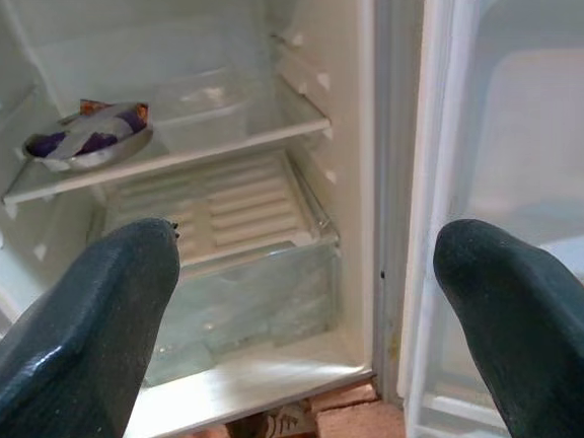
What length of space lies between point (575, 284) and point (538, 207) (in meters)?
0.33

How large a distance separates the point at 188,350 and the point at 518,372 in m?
0.66

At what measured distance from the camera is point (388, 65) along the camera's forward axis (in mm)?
353

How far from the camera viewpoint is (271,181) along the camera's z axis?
0.68 metres

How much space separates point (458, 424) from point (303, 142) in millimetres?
427

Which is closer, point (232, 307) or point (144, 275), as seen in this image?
point (144, 275)

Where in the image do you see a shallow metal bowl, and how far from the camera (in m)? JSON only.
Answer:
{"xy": [108, 155], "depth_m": 0.461}

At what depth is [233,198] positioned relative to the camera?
656 millimetres

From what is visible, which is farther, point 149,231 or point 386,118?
point 386,118

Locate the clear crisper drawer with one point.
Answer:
(240, 286)

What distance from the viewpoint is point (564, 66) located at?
0.27 metres

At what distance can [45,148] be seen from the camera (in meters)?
0.47

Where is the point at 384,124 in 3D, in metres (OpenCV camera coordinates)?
(0.085, -0.087, 0.382)

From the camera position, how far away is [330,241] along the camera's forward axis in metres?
0.60

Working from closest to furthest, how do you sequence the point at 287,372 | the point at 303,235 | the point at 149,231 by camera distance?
the point at 149,231 < the point at 303,235 < the point at 287,372

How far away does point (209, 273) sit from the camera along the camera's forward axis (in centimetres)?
57.1

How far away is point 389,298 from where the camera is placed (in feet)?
1.70

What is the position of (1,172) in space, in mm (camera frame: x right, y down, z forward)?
(-323, -51, 451)

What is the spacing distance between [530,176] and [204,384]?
572 millimetres
